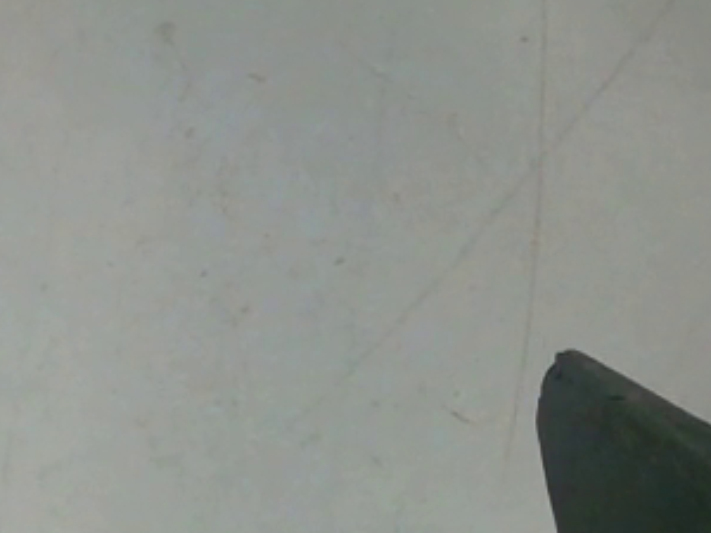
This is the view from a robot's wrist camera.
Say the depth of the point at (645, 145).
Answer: 36.0 cm
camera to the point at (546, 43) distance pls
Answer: 38.0 cm
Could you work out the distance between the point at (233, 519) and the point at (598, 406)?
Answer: 29.1 cm
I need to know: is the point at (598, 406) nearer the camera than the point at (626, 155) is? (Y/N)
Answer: Y
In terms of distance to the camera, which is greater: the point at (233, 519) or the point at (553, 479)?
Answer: the point at (233, 519)
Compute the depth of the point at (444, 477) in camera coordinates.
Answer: 36.7 cm
